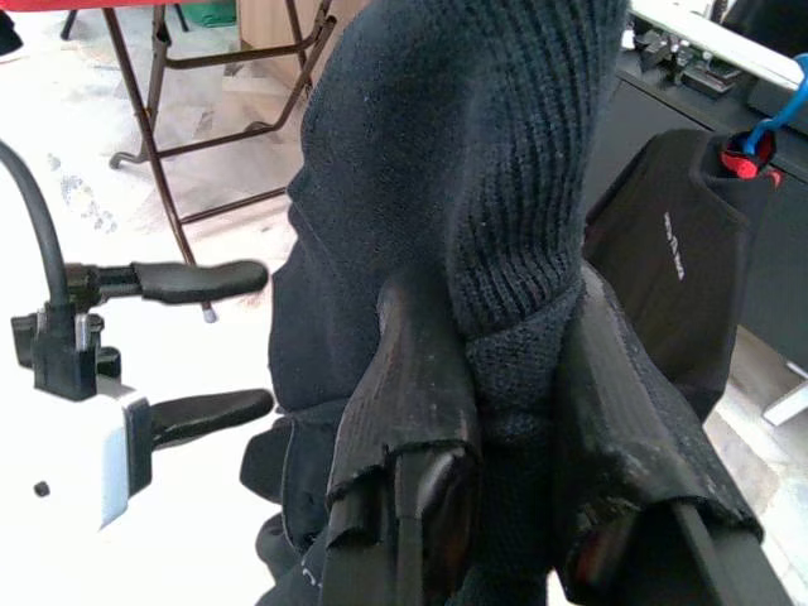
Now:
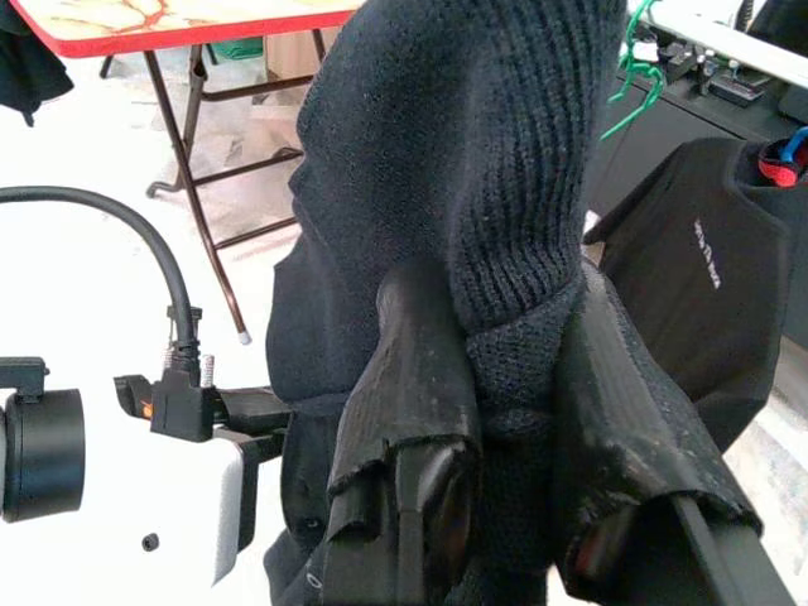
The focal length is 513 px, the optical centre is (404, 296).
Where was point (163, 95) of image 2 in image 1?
[125, 60]
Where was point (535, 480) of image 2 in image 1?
on the gripper
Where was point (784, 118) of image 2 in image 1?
[751, 110]
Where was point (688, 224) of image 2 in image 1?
[658, 215]
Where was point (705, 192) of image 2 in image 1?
[673, 183]
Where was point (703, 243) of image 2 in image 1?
[671, 234]
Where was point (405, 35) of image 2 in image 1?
on the gripper
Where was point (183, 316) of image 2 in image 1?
moved
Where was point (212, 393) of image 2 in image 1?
moved
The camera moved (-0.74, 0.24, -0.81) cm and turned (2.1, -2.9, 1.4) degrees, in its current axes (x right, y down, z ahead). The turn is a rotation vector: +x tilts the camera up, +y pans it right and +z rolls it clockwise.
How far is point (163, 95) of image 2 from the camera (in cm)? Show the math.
Same point in image 1: (125, 60)
Lens distortion: small
Without the rotation = (125, 60) rotated by (-2.1, 2.9, -1.4) degrees = (157, 94)
Shift in x = 157 - 163 = -6 px, too small to triangulate
Estimated depth: about 99.5 cm
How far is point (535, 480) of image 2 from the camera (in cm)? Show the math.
Same point in image 1: it moves with the camera, so can't triangulate
Estimated depth: about 6.5 cm
